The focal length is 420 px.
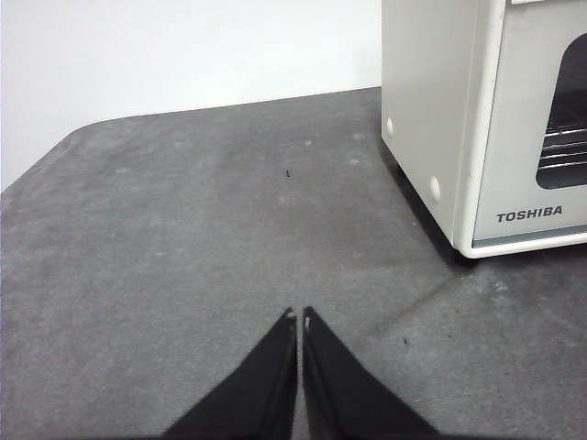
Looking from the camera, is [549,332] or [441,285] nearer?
[549,332]

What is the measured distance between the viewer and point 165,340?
0.28 m

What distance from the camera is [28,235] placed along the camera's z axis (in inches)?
16.59

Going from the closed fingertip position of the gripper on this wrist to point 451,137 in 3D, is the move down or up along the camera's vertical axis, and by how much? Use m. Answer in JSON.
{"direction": "up", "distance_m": 0.078}

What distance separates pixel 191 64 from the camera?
2.213 feet

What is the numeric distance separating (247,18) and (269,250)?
445 mm

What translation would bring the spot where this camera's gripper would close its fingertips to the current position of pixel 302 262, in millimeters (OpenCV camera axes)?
(2, 7, 201)

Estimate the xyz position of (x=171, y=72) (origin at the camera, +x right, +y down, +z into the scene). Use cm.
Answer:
(-21.0, -24.1, 68.1)

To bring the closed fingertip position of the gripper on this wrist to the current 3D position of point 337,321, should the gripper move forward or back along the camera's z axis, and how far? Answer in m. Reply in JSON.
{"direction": "forward", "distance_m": 0.144}

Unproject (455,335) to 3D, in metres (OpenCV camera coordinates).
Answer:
(0.095, 0.070, 0.257)

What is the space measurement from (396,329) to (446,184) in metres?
0.10

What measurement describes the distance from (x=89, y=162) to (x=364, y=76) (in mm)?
441

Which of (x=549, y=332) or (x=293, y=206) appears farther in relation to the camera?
(x=293, y=206)

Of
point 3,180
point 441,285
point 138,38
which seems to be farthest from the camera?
point 3,180

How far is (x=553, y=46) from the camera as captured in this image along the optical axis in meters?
0.20

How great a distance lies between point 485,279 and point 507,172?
0.09 meters

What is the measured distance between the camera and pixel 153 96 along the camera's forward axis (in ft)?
2.30

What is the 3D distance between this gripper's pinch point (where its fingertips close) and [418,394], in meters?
0.13

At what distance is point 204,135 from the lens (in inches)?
23.74

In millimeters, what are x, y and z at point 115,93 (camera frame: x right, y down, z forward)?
(-307, -211, 693)

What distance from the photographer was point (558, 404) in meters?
0.21

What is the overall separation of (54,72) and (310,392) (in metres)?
0.75

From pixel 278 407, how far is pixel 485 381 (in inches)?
7.53

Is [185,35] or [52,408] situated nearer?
[52,408]

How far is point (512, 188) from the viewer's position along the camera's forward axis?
0.818ft

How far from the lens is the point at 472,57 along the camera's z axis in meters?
0.21

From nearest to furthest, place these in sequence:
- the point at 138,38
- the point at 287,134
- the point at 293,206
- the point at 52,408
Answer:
the point at 52,408
the point at 293,206
the point at 287,134
the point at 138,38
